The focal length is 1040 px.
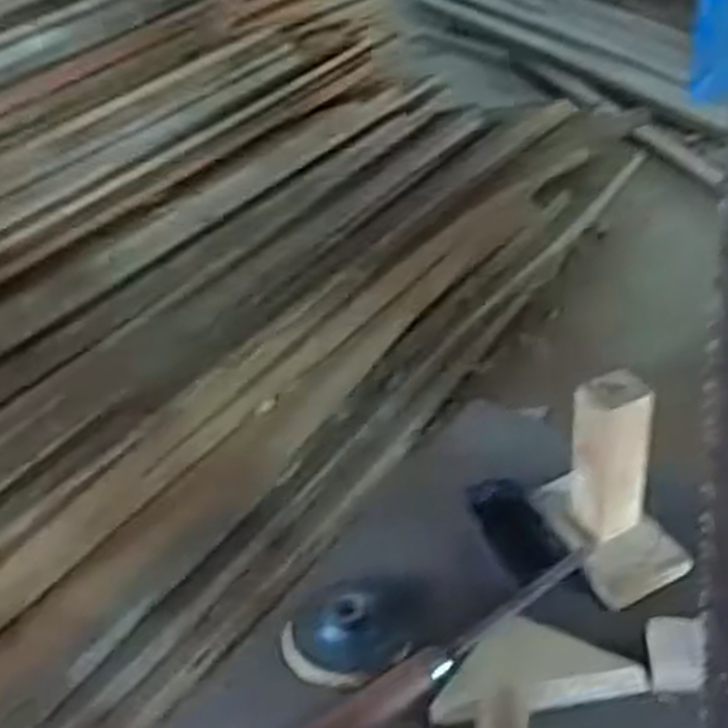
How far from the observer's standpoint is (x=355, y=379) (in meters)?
1.873

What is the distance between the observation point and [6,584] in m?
1.398

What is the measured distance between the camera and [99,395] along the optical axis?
159.9 cm

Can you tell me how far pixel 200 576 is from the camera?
1597mm

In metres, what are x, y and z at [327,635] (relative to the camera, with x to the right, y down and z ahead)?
(-0.024, 0.192, 0.739)

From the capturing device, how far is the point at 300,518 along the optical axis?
5.669 ft

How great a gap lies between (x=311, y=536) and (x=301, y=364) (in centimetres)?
29.0

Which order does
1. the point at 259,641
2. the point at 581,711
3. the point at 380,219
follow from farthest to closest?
the point at 380,219, the point at 259,641, the point at 581,711

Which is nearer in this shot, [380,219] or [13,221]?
[13,221]

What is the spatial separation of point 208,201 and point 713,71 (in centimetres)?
152.2

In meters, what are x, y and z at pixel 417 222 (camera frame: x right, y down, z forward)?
(0.111, -0.265, 2.034)

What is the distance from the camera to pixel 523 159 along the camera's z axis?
7.266 feet

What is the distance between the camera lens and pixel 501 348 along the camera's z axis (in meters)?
2.158

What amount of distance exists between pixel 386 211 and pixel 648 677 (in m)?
1.411

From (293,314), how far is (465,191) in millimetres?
495

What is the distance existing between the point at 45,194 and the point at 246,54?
1.530 feet

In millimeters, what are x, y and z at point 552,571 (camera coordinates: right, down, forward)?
(137, 151, 738)

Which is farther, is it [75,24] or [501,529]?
[75,24]

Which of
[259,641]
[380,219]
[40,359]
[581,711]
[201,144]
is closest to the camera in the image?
[581,711]

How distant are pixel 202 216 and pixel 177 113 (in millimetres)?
168

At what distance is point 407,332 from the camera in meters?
1.980

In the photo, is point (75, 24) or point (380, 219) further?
point (380, 219)

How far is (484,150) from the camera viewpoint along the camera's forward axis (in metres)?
2.171
